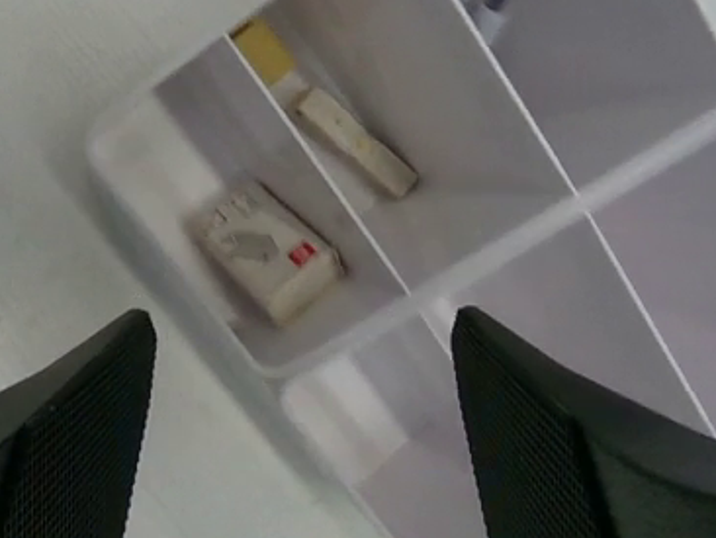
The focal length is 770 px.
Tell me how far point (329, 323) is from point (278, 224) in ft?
0.150

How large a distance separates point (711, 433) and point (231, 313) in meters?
0.166

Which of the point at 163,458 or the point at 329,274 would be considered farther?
the point at 163,458

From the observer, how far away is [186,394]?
0.301 metres

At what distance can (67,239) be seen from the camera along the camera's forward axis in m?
0.276

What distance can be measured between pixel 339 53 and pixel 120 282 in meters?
0.118

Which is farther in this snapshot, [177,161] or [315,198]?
[177,161]

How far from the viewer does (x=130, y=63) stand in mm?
275

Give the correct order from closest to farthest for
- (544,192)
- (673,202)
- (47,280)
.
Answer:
(544,192)
(673,202)
(47,280)

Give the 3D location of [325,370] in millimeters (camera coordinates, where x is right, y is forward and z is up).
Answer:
(-14, 317, -41)

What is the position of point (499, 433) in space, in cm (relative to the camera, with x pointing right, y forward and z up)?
(2.2, 12.4, -2.6)

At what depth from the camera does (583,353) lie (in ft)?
0.929

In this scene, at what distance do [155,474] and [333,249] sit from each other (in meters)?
0.120

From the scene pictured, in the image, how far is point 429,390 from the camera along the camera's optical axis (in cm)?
33.4

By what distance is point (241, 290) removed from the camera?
28.8 cm

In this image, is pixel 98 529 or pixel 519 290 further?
pixel 519 290

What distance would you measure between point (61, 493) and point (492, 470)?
6.7 centimetres

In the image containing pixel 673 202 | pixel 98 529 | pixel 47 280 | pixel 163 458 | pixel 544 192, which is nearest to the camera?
pixel 98 529

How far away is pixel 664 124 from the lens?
0.219 metres

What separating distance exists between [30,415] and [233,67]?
14.5 cm

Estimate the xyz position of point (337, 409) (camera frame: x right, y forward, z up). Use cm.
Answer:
(-0.9, 32.2, -5.8)

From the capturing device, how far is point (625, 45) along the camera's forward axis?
0.743 ft

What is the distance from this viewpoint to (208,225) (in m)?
0.276
